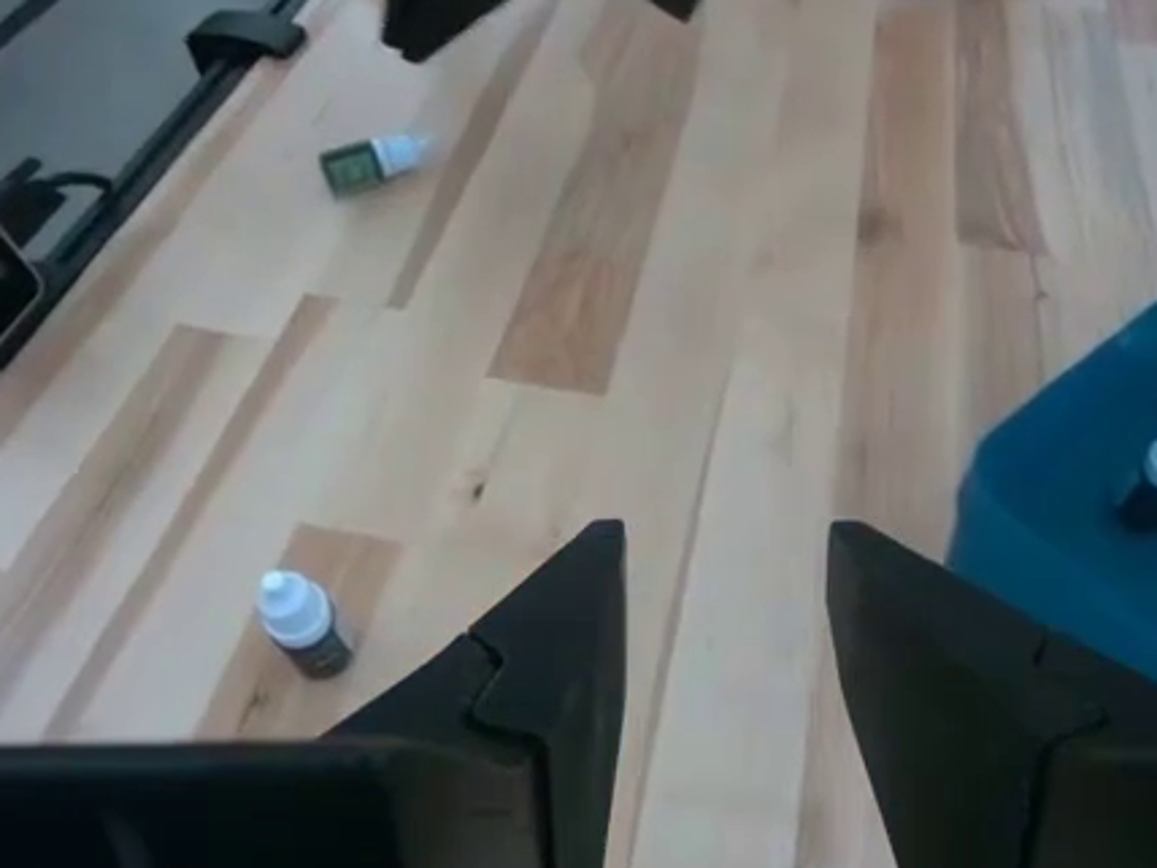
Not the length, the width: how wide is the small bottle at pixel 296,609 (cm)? 1.8
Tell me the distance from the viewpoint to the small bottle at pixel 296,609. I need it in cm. 24.2
